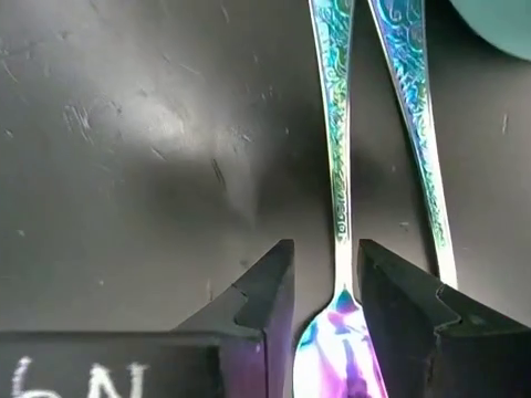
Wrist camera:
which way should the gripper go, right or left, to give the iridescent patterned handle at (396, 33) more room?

left

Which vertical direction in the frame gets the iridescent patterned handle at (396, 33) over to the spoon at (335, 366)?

down

